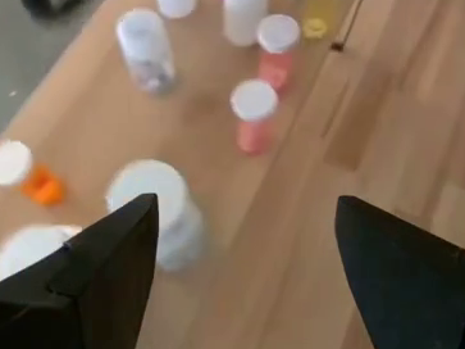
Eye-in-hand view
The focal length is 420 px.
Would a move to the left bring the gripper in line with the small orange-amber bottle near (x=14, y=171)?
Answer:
Yep
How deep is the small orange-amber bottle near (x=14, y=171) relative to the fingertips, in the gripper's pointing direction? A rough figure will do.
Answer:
Still 5 inches.
